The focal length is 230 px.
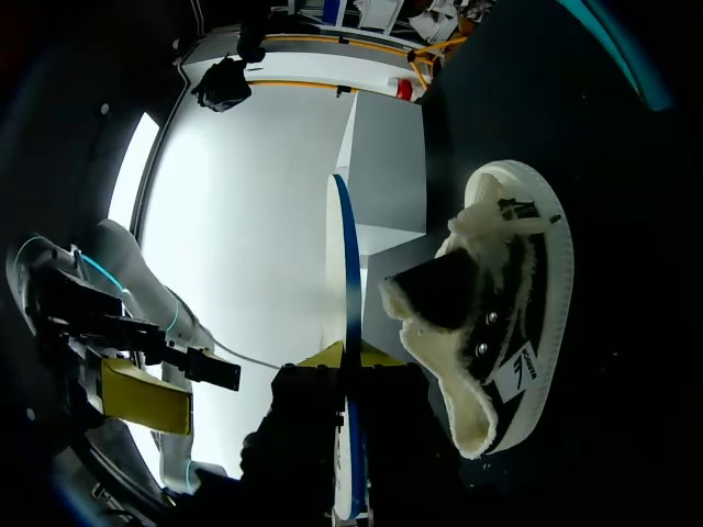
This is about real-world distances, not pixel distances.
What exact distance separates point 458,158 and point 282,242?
4.836ft

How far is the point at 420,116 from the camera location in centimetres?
40.0

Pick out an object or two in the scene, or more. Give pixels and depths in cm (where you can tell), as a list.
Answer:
- insole (346, 275)
- shoe (500, 328): 11.2 cm

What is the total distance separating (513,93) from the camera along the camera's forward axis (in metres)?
0.157

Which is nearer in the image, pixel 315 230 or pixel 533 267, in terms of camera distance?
pixel 533 267

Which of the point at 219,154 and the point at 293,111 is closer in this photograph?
the point at 219,154

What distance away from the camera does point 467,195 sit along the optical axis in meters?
0.200

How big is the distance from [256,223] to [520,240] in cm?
168.7

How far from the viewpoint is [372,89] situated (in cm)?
189.4

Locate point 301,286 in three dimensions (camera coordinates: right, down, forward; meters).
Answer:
(-0.364, 0.178, 1.616)

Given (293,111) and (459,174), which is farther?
(293,111)

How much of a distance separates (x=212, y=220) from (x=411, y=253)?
1.624 m

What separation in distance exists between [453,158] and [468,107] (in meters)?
0.087

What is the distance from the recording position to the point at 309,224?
64.91 inches

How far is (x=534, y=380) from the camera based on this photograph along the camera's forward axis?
0.349 feet

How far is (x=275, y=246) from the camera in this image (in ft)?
5.236

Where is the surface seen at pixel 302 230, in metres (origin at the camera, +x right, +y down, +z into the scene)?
(-0.361, -0.223, 1.638)

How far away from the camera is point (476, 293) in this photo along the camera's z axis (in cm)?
11.6
